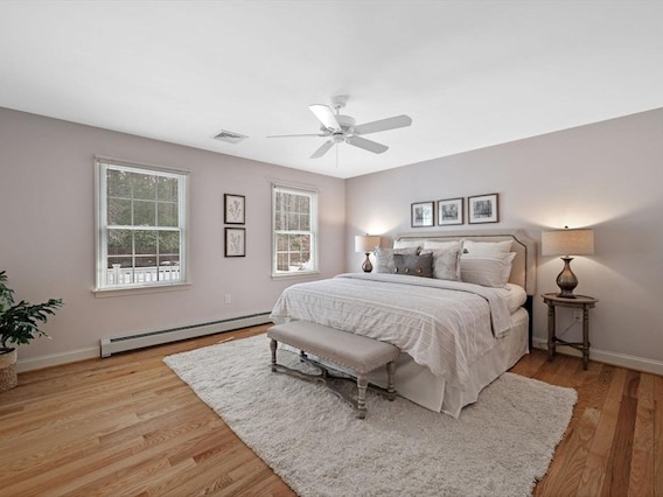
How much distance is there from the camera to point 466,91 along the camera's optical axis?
2.65 meters

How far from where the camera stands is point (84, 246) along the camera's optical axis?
131 inches

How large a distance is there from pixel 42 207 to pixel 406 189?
4564 mm

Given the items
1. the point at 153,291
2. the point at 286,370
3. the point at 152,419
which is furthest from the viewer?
the point at 153,291

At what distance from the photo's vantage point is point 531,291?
3.79m

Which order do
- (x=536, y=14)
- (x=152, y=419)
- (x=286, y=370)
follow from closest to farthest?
(x=536, y=14) < (x=152, y=419) < (x=286, y=370)

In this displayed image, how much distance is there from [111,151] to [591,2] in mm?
4233

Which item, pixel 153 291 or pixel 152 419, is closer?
pixel 152 419

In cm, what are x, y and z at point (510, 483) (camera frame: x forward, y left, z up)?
(164, -91, -120)

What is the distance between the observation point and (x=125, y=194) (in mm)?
3658

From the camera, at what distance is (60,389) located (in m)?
2.67

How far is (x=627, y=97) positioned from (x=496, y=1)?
2.01 metres

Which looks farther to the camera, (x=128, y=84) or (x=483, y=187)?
(x=483, y=187)

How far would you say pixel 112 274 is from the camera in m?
3.57

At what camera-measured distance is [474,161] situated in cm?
431

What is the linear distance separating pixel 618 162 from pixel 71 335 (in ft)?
19.1

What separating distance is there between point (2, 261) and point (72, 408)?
5.39 feet

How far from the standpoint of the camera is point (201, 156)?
4.21 metres

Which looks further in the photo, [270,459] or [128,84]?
[128,84]

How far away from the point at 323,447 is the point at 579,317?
3.15 m

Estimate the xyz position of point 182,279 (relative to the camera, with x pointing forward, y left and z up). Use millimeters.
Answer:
(4099, 1941, -402)

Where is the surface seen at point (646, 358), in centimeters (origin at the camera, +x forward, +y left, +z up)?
(310, -300, -106)

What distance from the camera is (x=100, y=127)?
342 centimetres
